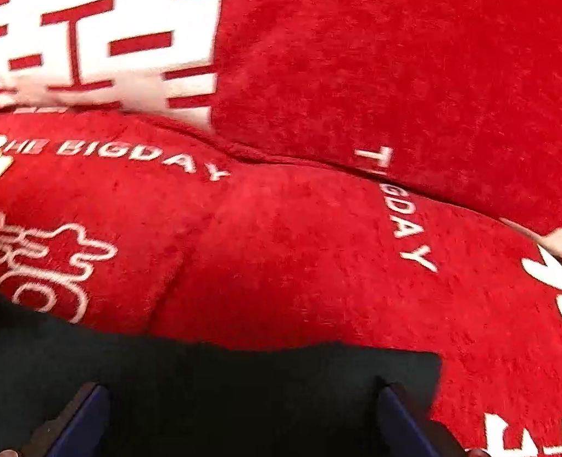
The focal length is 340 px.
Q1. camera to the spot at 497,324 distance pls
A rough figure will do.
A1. 237 mm

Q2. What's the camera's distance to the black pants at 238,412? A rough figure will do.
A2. 106 mm

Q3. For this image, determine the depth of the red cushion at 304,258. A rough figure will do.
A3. 256 mm

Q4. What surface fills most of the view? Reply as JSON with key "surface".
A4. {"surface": "red plush fabric"}

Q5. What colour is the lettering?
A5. The lettering is white.

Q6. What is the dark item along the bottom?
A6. It is a piece of dark cloth, possibly a garment.

